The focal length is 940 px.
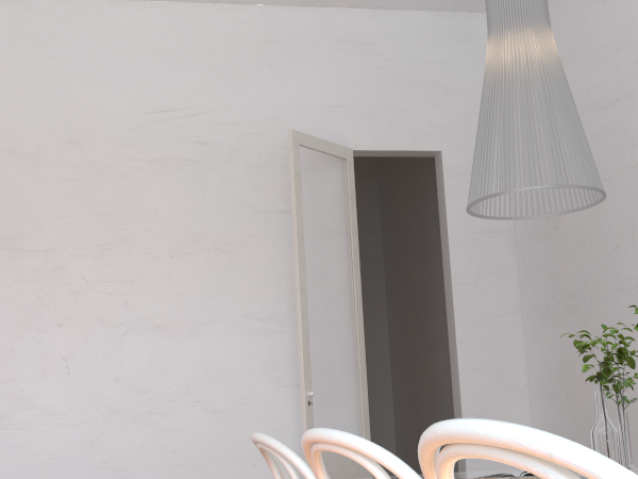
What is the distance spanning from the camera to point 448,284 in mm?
4446

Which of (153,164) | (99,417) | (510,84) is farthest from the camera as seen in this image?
(153,164)

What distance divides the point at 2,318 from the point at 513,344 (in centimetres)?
229

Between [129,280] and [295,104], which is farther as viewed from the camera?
[295,104]

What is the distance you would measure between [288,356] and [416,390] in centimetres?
201

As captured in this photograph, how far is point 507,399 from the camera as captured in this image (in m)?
4.34

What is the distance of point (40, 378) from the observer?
3.93 m

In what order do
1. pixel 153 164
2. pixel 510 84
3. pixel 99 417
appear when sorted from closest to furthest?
1. pixel 510 84
2. pixel 99 417
3. pixel 153 164

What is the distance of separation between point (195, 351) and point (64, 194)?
0.90 m

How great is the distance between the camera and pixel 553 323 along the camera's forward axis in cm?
412

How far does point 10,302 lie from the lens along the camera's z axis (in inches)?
156

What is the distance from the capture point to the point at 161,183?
4.21 meters

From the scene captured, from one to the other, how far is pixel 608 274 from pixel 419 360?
7.82 feet

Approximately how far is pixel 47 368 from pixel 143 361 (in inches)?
15.8

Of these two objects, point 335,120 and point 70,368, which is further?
point 335,120

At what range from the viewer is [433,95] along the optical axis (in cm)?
458

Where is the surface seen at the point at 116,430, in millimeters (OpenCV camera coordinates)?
(-859, 809, 3948)

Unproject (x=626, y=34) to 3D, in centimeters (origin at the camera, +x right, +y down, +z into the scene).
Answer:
(113, -75, 354)

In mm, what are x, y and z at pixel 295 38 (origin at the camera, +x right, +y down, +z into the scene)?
(-114, -945, 4490)

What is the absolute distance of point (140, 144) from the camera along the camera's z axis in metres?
4.23

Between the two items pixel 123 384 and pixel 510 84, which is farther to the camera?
pixel 123 384

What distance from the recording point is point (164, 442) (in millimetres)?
3979

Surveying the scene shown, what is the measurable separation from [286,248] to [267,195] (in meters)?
0.26
